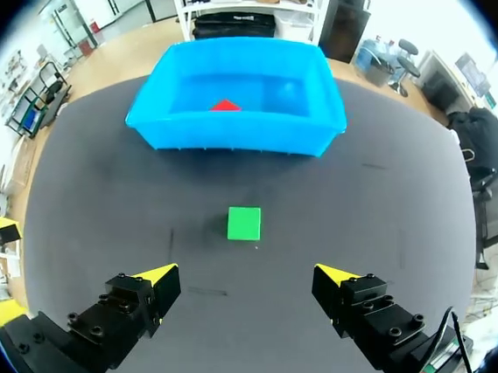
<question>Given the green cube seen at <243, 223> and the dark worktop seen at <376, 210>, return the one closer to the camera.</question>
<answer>The green cube.</answer>
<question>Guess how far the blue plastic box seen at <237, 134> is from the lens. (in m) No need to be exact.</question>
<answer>0.18 meters.</answer>
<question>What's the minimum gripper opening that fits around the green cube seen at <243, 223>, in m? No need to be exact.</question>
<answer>0.03 meters.</answer>
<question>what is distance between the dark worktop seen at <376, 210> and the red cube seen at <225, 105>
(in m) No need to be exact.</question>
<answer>0.23 meters.</answer>
